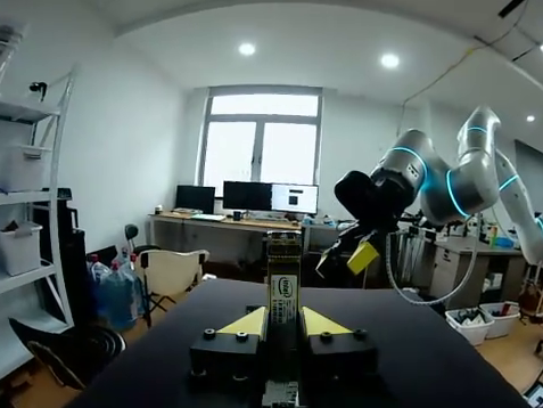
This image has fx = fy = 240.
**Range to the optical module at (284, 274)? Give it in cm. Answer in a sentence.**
The camera is separated from the optical module at (284, 274) by 11.2 cm.

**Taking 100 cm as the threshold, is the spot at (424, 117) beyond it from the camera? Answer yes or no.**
yes

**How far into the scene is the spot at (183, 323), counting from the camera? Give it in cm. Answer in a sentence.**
The camera is separated from the spot at (183, 323) by 44.3 cm.

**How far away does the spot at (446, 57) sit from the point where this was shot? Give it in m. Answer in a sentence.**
The z-distance from the camera to the spot at (446, 57) is 1.532 m.

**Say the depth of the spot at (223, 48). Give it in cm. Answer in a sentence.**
Measured from the camera, the spot at (223, 48) is 216.3 cm away.

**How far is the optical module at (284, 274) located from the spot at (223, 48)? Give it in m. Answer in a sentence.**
In the real scene, the optical module at (284, 274) and the spot at (223, 48) are separated by 2.729 m, point to point.

